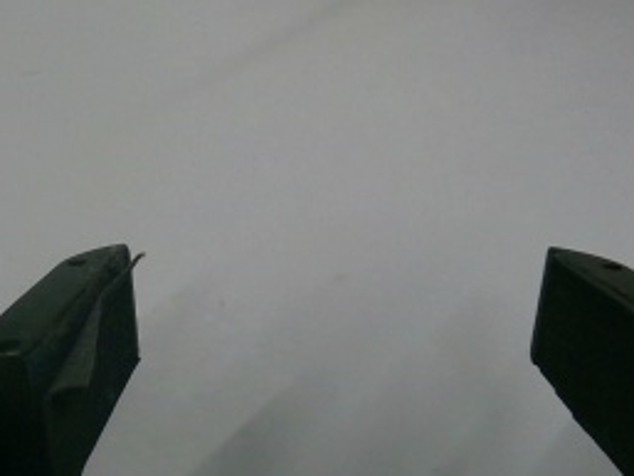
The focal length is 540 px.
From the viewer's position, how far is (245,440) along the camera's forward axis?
125mm

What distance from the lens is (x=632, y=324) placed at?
77 mm

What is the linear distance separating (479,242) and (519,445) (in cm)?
5.9

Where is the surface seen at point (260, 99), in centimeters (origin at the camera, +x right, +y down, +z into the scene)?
(-2.1, -5.1, 19.9)

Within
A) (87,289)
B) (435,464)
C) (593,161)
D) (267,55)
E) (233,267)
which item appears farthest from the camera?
(267,55)

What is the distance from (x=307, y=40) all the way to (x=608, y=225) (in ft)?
0.432

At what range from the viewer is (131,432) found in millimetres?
125

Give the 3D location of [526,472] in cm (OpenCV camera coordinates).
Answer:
(4.7, 5.3, 12.3)

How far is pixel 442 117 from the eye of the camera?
0.641 ft

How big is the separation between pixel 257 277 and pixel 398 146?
0.070m

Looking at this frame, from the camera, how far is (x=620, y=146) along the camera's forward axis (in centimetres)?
18.8

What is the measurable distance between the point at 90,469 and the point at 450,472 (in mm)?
83

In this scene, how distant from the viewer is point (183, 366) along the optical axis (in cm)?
13.5

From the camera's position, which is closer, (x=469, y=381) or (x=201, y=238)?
(x=469, y=381)

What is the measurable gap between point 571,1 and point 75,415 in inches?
9.91

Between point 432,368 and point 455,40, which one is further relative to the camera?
point 455,40

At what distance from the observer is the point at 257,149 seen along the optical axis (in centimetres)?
18.3

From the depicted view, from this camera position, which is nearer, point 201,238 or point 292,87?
point 201,238

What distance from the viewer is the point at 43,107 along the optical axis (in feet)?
0.640

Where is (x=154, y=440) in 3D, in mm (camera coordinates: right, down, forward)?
(-39, 48, 124)

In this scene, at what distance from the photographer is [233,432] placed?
0.126m

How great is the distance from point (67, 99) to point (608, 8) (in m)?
0.224

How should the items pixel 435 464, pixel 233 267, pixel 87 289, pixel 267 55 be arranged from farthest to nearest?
pixel 267 55, pixel 233 267, pixel 435 464, pixel 87 289
